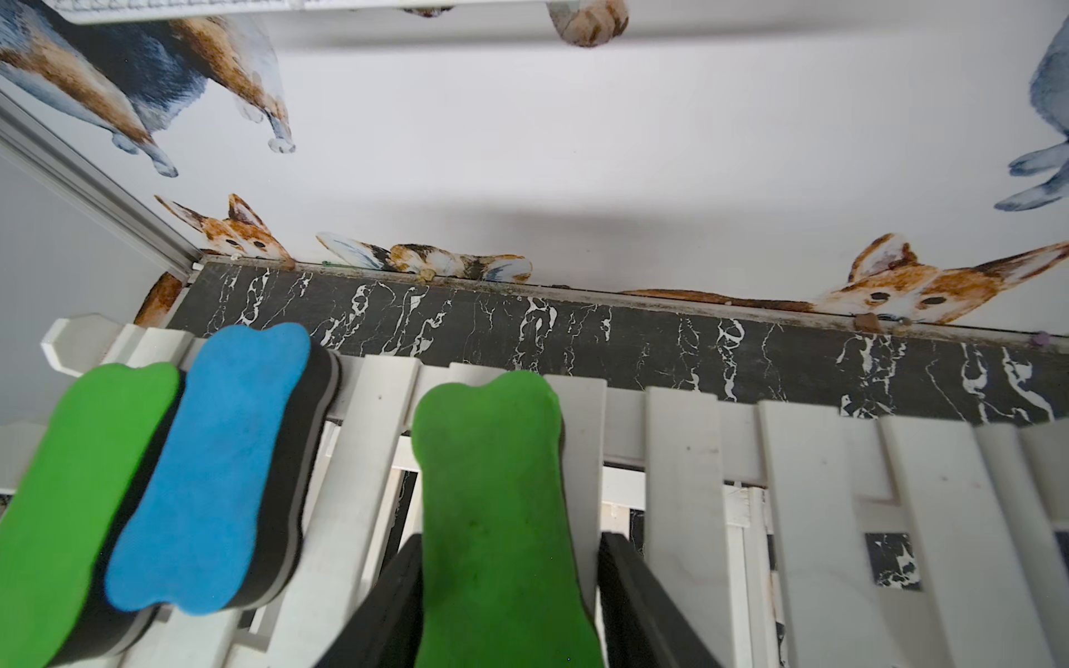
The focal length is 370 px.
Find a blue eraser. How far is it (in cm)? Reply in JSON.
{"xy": [209, 539], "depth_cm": 9.0}
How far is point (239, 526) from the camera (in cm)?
9.0
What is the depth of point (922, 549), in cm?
9.0
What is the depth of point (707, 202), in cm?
34.4
